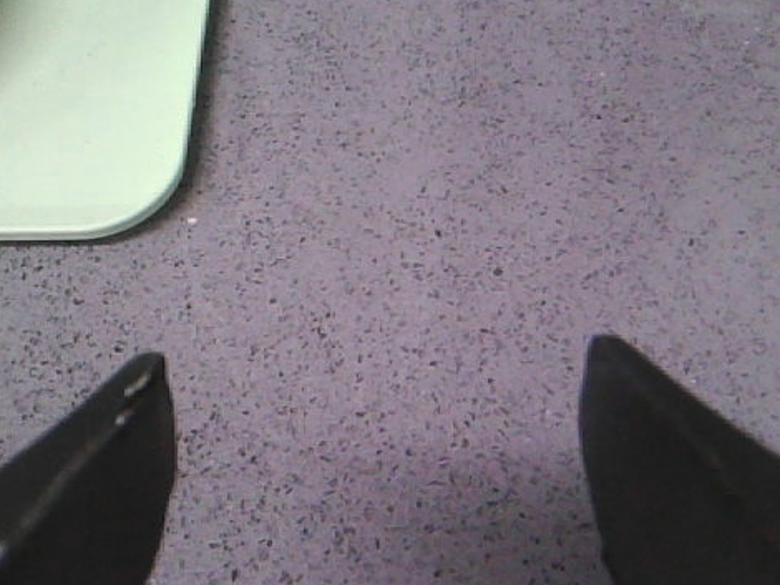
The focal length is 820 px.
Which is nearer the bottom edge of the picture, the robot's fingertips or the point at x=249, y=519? The point at x=249, y=519.
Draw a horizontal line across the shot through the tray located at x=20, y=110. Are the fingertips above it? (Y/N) N.
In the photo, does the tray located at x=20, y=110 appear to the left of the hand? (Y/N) Y.
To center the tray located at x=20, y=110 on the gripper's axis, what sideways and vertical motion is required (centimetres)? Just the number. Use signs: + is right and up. [-15, -2]
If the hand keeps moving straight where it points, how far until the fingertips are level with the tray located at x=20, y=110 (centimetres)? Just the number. 23
